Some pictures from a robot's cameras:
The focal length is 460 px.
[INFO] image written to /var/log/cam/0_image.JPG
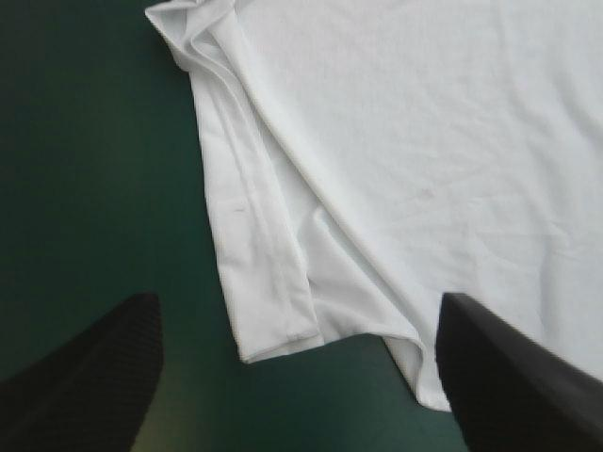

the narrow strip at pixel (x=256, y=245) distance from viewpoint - 36.4 centimeters
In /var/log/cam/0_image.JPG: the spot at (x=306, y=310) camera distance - 34.1 centimeters
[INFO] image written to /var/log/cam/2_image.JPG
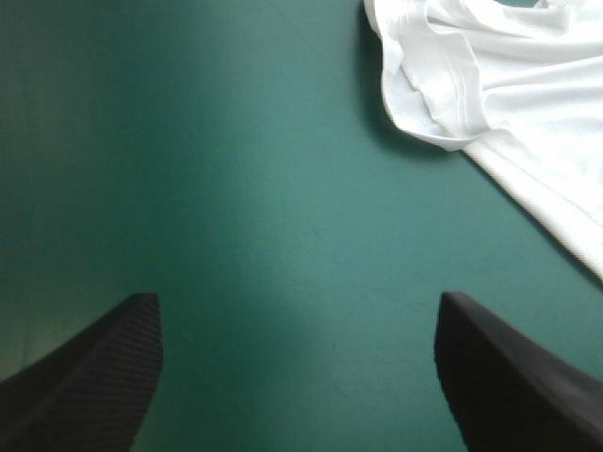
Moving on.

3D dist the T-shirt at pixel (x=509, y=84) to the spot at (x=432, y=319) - 20.6 centimeters
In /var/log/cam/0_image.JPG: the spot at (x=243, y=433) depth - 32.9 centimeters
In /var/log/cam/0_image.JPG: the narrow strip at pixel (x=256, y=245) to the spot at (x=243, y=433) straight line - 13.3 centimeters
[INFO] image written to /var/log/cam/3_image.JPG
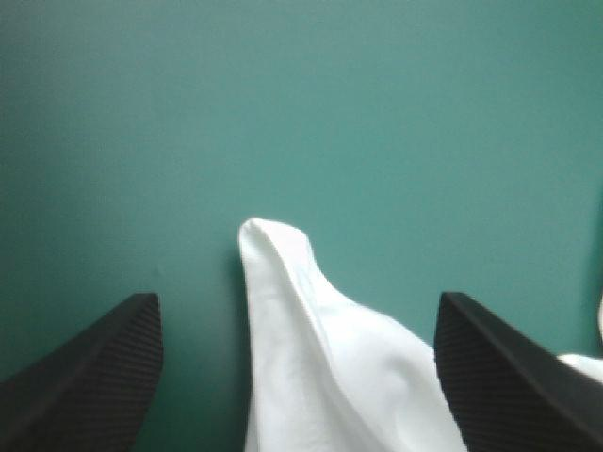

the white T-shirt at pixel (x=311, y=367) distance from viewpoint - 15.6 centimeters
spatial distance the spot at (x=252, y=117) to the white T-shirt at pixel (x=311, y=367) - 9.7 centimeters
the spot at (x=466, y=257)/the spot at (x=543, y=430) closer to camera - The spot at (x=543, y=430)
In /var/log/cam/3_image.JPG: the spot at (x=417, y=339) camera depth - 16.9 centimeters
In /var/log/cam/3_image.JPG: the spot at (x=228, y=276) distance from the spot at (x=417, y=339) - 7.2 centimeters
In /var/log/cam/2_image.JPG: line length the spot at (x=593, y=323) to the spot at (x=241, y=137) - 29.7 centimeters
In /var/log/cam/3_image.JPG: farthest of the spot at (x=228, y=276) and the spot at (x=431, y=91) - The spot at (x=431, y=91)
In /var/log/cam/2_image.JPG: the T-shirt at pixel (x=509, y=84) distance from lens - 39.2 centimeters
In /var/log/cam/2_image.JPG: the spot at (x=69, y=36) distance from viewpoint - 36.9 centimeters
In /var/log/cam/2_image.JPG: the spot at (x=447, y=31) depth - 39.7 centimeters
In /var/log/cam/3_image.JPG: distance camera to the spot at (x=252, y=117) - 18.7 centimeters
